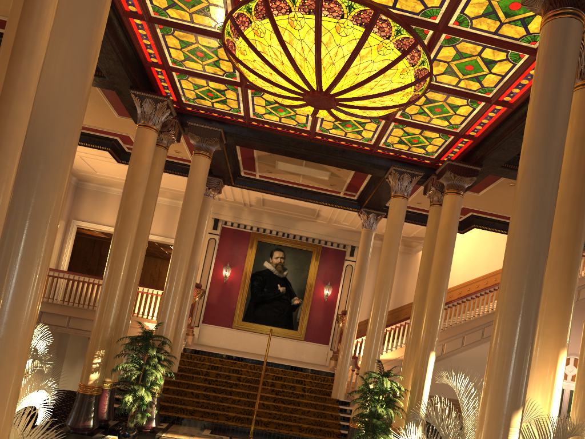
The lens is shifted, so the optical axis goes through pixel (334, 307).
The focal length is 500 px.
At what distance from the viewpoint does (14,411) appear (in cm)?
373

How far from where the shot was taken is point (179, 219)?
9.34 m

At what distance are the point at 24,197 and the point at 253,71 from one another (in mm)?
4283

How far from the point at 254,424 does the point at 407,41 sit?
7876 millimetres

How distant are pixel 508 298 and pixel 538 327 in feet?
3.96

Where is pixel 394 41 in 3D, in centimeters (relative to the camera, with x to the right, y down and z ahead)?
(72, -324, 603)

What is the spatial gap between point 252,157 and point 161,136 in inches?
103

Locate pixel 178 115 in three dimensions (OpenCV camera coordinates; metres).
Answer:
(-3.01, -3.72, 9.58)

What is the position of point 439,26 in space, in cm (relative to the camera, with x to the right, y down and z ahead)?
(123, -334, 589)

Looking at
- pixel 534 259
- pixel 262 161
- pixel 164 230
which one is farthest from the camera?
pixel 164 230

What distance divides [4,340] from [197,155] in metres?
6.60

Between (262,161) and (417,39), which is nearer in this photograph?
(417,39)

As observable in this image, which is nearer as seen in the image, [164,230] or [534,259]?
[534,259]

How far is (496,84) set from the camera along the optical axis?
6.92m

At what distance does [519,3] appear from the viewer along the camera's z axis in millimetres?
5346

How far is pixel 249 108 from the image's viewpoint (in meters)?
8.97

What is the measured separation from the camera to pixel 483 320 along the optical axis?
1461 cm

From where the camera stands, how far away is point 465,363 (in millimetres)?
14554

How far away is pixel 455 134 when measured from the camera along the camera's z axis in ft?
28.0

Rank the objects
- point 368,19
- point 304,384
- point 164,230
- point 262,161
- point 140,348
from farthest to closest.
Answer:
point 164,230 → point 304,384 → point 262,161 → point 140,348 → point 368,19

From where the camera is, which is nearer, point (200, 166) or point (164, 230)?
point (200, 166)

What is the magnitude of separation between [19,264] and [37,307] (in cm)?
36

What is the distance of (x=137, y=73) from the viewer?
8.18 metres
